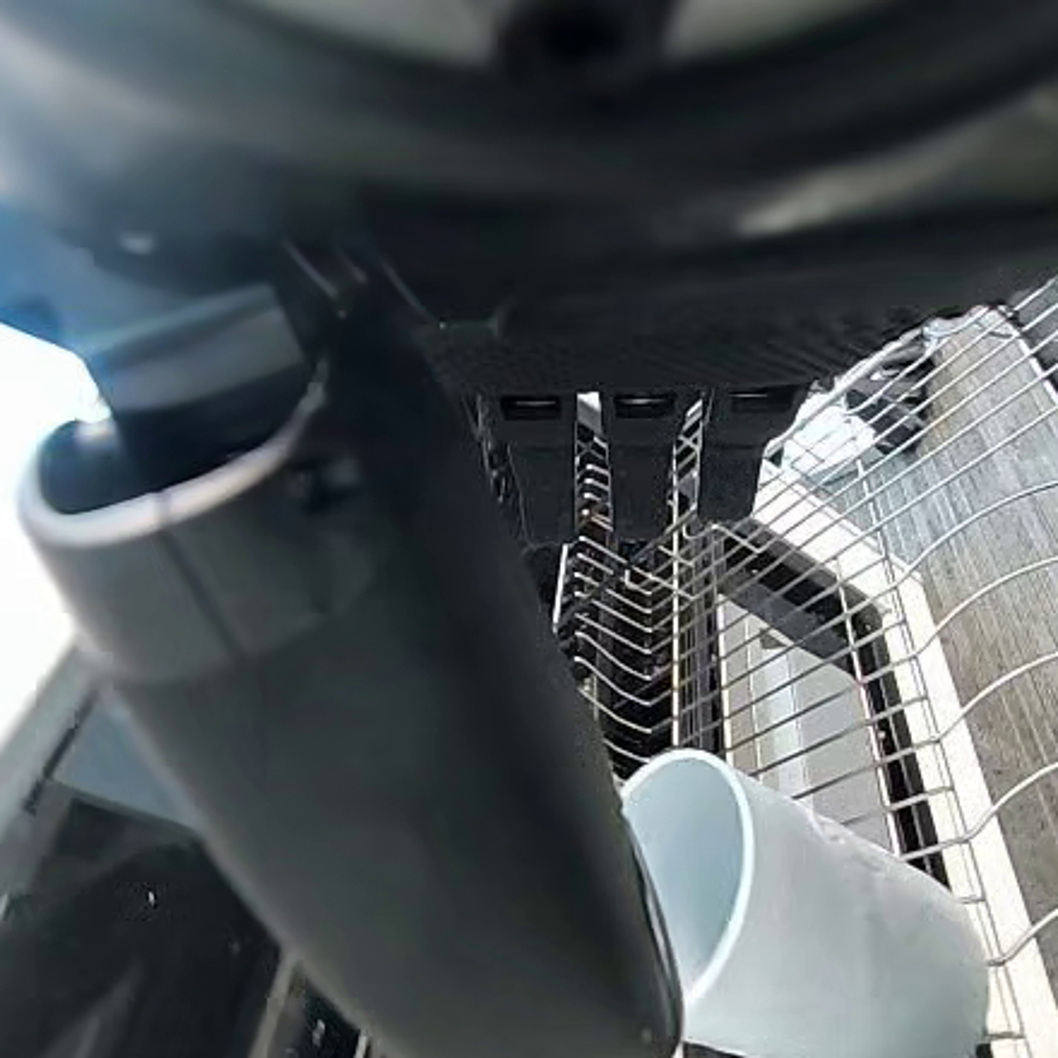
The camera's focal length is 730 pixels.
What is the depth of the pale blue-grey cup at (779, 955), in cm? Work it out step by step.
Real size ≈ 7.3 cm
Edge pixels: (728, 1051), (847, 831)
Size in pixels = √((847 − 728)² + (1051 − 831)²) = 250 px
Depth = focal length × real size / size in pixels = 730 × 7.3 / 250 = 21.3 cm
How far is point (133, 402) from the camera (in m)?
0.049
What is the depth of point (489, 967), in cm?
6.7
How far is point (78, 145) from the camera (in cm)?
4.3
